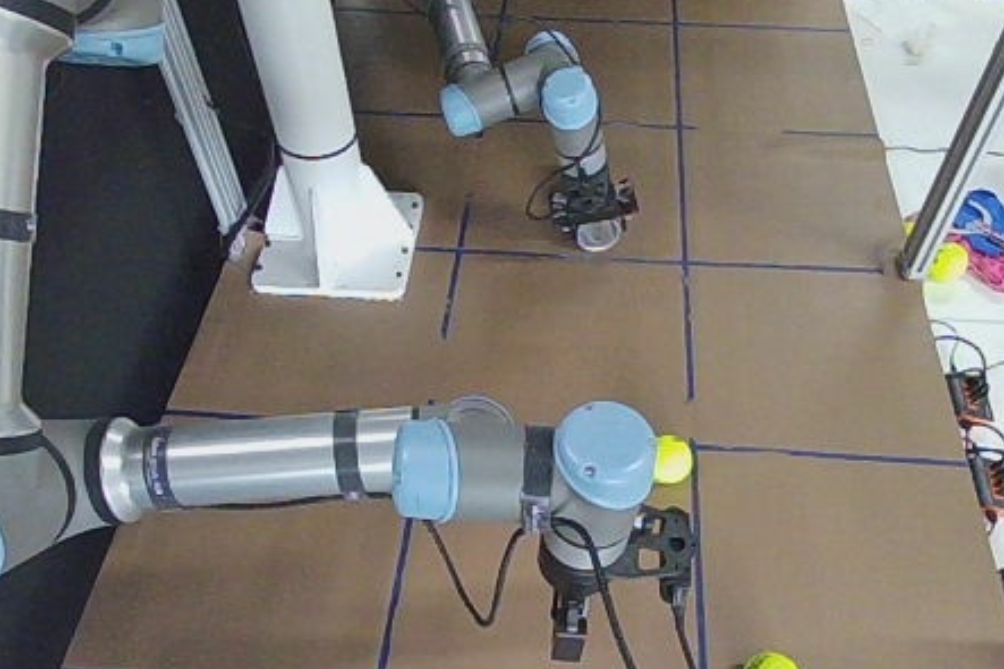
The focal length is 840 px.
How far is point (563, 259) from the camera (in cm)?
146.3
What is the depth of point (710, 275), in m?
1.45
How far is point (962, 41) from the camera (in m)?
2.08
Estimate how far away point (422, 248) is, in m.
1.47
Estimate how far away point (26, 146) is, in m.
0.57
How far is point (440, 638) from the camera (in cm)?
106.6
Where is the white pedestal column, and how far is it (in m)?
(329, 230), 1.368 m
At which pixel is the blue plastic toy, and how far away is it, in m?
(984, 209), 1.685 m
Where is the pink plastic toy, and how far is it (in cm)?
(989, 266), 157.4 cm
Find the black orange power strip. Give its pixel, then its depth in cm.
(996, 481), 128.1 cm
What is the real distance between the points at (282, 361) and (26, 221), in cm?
74.8
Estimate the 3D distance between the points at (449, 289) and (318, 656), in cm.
66.3
